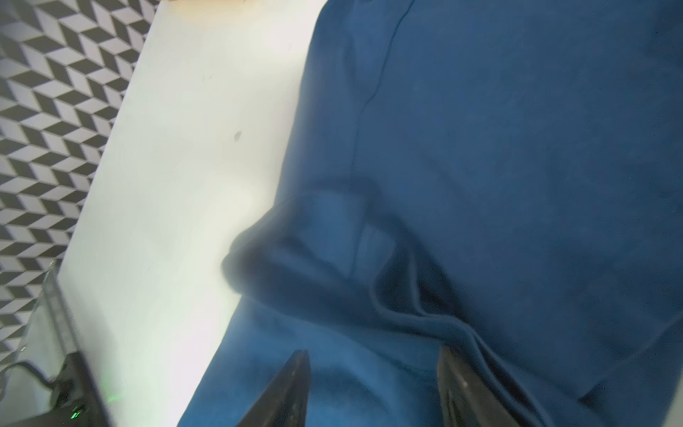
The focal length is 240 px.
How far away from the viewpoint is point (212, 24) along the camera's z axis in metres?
0.298

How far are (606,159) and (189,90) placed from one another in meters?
0.386

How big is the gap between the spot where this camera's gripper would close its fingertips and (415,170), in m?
0.100

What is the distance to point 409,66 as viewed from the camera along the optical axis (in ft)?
0.515

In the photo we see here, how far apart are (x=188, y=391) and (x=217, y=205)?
160 mm

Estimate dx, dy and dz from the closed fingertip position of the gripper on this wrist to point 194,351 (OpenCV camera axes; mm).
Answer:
(-147, 63, 125)

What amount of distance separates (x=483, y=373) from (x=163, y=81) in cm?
45.6

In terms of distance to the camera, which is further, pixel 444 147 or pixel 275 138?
pixel 275 138

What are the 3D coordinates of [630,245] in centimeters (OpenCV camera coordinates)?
(11.6, 1.0, 9.8)

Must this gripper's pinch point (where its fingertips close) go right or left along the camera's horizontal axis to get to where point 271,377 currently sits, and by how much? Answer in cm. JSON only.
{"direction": "left", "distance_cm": 5.5}

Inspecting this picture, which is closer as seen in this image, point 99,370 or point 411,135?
point 411,135

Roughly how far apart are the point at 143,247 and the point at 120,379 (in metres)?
0.136

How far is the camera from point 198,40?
307mm

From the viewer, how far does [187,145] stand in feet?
0.917

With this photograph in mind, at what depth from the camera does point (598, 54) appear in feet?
0.382

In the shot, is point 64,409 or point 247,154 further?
point 64,409

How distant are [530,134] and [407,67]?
84 millimetres

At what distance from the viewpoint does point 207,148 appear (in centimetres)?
26.1

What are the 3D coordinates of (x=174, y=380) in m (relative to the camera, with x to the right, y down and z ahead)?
(-0.165, 0.142, 0.226)

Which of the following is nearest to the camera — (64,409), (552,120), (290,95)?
(552,120)

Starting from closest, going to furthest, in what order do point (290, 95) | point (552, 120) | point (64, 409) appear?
point (552, 120), point (290, 95), point (64, 409)

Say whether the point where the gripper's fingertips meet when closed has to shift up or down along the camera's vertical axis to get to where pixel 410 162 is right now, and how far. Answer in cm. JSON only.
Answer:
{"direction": "up", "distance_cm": 8.3}

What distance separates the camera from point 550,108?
0.394 feet

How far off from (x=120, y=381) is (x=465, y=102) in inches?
16.35

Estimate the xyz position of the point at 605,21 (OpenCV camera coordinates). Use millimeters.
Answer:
(126, -91, 117)

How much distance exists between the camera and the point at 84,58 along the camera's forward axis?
0.367 meters

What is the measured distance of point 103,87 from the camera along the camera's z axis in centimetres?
39.2
